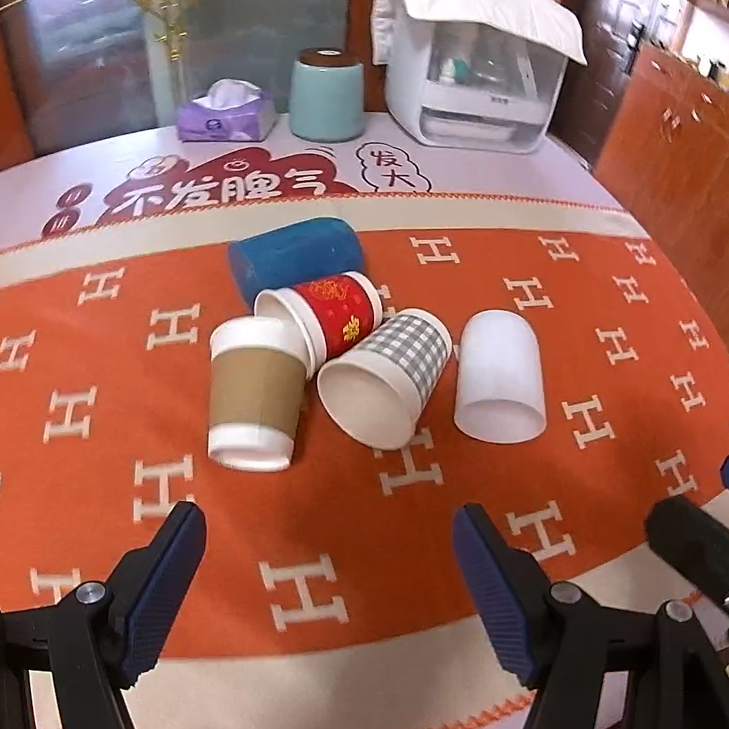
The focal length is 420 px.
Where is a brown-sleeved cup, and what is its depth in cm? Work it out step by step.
Position in the image: (259, 355)
Edge pixels: (256, 471), (259, 317)
Span in the image = sqrt((259 - 256)**2 + (471 - 317)**2) = 154 px
Actual span ~ 10.3 cm
Distance from the camera = focal length * actual span / span in the image = 420 * 10.3 / 154 = 28.1 cm
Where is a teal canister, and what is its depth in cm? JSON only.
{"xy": [328, 78], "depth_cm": 46.7}
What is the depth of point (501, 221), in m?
0.469
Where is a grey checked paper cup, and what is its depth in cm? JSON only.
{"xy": [374, 392], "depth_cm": 27.2}
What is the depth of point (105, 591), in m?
0.074
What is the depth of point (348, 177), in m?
0.500
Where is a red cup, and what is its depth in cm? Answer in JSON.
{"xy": [335, 311], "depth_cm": 29.6}
